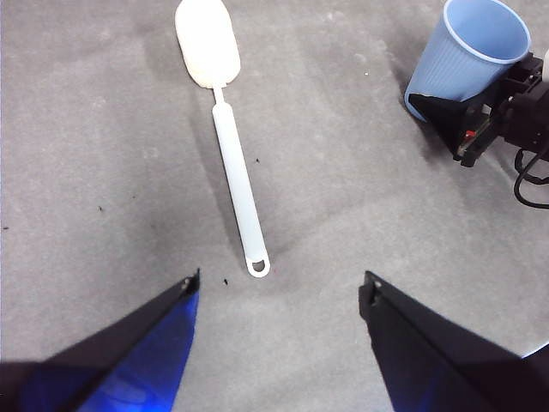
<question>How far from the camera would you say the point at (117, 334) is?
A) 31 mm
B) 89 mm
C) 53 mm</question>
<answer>B</answer>
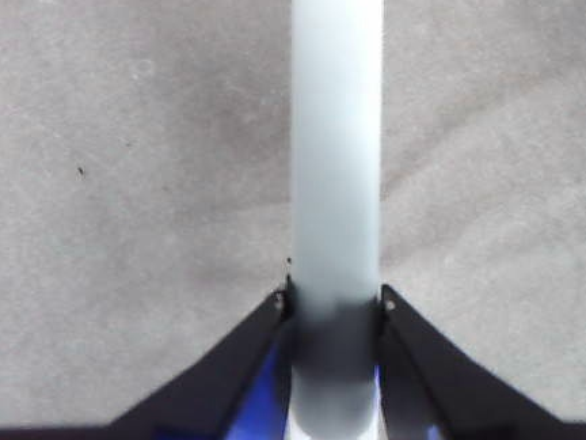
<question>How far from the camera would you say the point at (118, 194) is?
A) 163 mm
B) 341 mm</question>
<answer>B</answer>
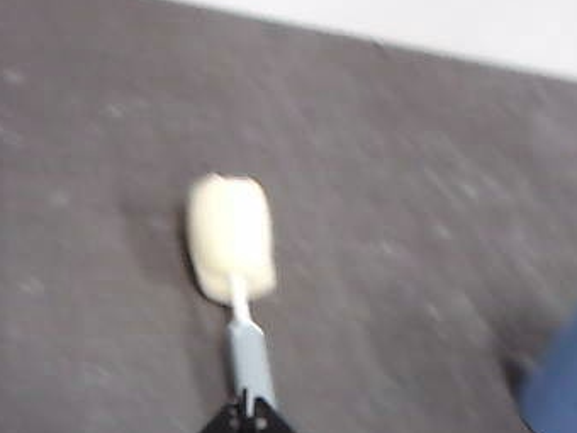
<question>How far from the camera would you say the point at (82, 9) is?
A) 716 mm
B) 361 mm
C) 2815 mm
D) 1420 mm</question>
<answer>A</answer>
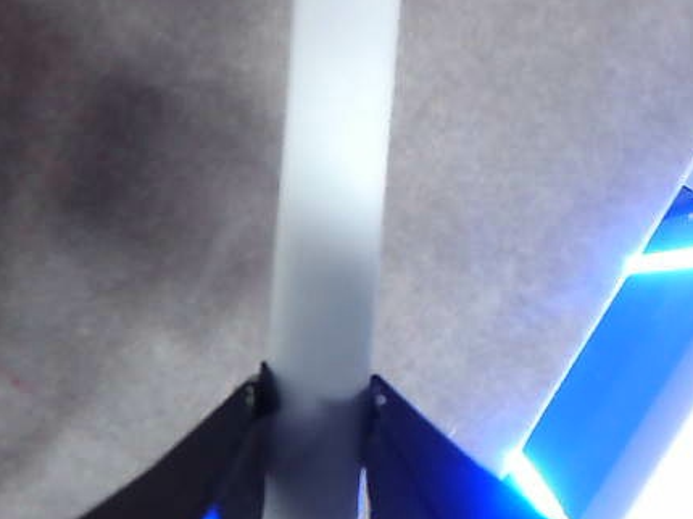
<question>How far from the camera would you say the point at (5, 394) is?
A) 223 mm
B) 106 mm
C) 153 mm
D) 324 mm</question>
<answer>A</answer>
